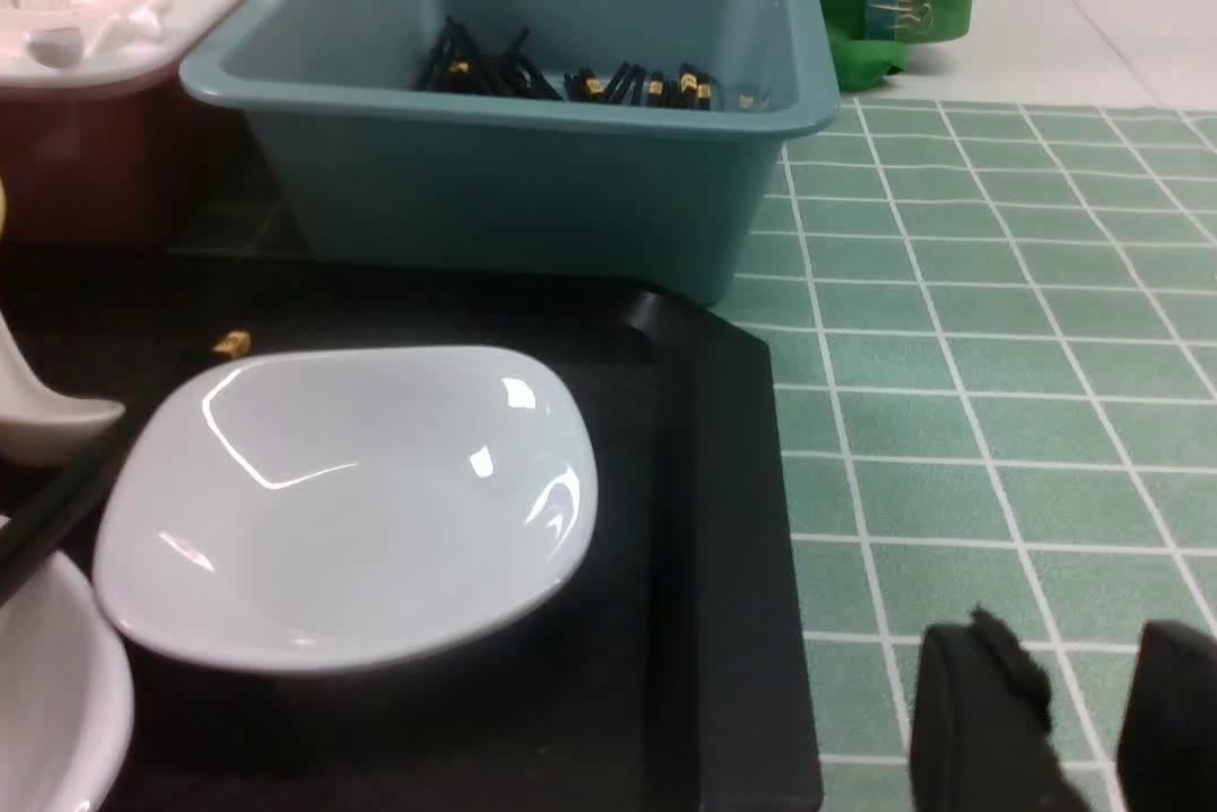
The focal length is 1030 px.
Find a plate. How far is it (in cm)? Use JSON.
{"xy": [355, 500], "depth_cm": 30.6}
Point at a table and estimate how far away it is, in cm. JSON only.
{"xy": [1072, 433], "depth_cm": 37.6}
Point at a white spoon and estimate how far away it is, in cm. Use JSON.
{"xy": [27, 398], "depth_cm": 31.0}
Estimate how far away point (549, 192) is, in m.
0.38
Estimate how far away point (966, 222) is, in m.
0.51
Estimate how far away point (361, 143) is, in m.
0.36
